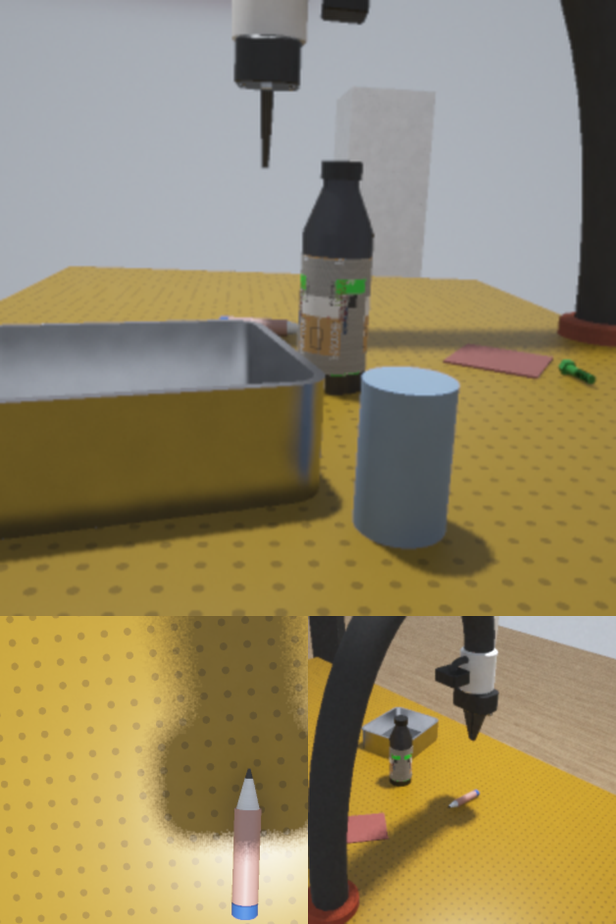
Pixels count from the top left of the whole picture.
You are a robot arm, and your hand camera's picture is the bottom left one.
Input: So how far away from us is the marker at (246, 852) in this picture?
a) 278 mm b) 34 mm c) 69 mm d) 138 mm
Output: a)
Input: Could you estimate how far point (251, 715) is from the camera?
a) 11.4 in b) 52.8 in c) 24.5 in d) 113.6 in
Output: a)
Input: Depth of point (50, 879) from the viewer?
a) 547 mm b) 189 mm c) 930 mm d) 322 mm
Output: d)
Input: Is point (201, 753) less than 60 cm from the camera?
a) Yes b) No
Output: a)
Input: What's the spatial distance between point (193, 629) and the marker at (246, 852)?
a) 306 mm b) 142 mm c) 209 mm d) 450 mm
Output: b)
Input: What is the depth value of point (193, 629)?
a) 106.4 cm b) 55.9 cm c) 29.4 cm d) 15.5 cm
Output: c)
